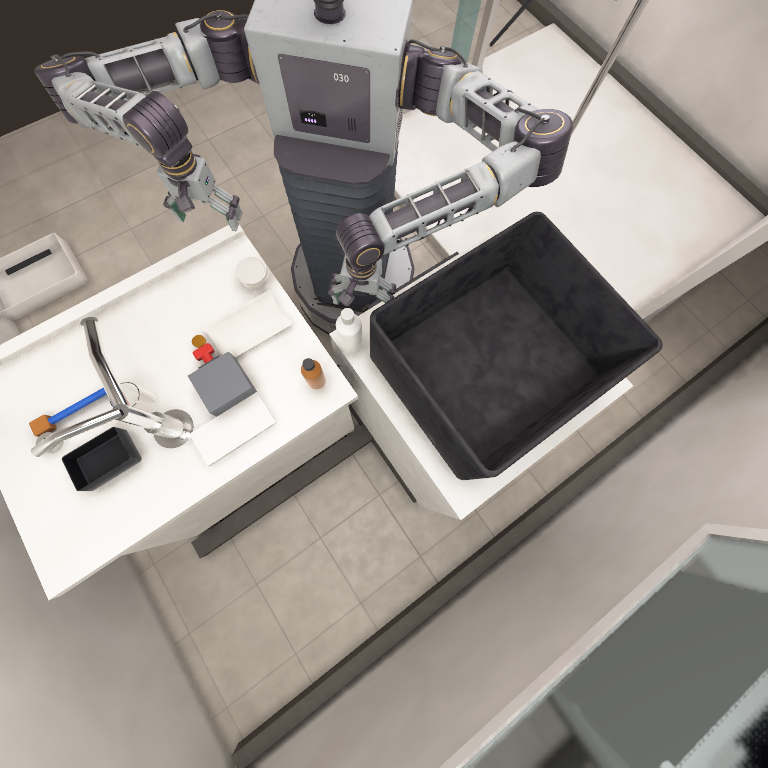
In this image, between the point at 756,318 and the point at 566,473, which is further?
the point at 756,318

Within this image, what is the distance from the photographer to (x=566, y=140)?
697 mm

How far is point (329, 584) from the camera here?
169.0 centimetres

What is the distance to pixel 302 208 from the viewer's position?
116.1 cm

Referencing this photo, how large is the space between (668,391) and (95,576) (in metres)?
2.731

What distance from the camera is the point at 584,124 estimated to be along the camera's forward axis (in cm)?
239.1

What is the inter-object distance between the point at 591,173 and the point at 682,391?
138.3 centimetres

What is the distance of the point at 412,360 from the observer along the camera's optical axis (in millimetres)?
1072

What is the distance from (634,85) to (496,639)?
128.29 inches

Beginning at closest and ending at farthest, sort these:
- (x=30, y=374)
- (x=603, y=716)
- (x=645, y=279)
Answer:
(x=603, y=716), (x=30, y=374), (x=645, y=279)

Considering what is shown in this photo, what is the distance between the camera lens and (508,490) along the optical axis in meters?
1.825

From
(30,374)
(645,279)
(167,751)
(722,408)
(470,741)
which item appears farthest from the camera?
(645,279)

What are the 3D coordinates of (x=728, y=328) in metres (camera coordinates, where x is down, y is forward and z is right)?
(-0.306, 2.098, 1.901)

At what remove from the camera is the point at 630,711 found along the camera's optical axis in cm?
63.3

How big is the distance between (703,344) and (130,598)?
9.895 feet

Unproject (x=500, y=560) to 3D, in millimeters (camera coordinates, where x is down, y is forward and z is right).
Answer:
(775, 1670, 512)

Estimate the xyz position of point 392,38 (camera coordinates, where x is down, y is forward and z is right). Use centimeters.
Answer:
(-74.1, 81.6, 1.8)

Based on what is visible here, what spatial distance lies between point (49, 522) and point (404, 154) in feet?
7.798

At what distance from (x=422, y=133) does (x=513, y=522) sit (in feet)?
7.477

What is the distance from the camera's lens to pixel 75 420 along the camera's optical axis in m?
1.002

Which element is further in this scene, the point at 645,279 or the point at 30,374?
the point at 645,279

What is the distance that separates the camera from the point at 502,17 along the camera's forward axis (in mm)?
2697
